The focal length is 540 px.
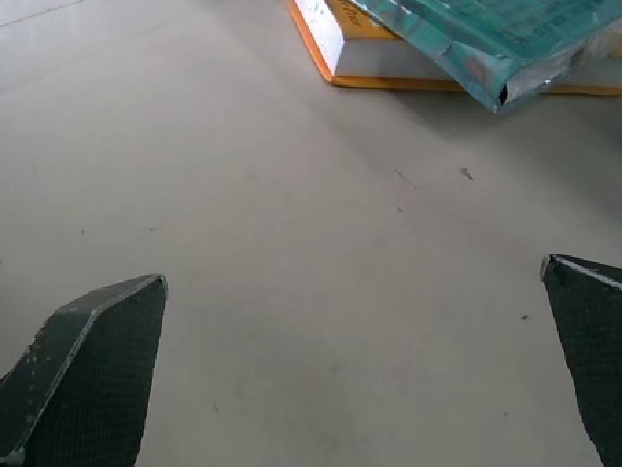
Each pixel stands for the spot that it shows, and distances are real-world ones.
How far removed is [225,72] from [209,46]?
0.022 m

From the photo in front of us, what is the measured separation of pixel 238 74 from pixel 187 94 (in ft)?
0.109

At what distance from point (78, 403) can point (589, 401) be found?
0.077 metres

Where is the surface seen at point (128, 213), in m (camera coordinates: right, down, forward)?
(-0.070, -0.008, 0.208)

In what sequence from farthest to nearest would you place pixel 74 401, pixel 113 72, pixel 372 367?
pixel 113 72, pixel 372 367, pixel 74 401

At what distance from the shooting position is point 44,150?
21.8 centimetres

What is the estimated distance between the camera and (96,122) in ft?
0.772

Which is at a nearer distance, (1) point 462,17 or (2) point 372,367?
(2) point 372,367

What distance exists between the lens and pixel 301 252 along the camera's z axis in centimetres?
21.7

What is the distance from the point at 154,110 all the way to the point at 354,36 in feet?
0.347

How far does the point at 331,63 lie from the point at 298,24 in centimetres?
4.9

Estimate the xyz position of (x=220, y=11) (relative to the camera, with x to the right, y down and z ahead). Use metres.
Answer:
(-0.052, -0.128, 0.317)

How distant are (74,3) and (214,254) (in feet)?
0.585

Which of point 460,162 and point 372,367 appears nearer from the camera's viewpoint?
point 372,367

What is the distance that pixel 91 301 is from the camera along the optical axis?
0.257 ft

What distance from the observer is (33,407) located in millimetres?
59

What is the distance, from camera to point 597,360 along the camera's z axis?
0.084m

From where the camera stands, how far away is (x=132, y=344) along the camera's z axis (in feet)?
0.271

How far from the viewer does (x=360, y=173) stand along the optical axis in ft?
0.839

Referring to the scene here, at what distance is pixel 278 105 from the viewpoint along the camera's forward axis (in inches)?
10.80

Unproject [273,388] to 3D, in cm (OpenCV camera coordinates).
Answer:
(-1.2, 5.1, 17.6)

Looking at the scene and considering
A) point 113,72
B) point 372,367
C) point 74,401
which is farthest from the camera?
point 113,72

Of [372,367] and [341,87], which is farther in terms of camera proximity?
[341,87]
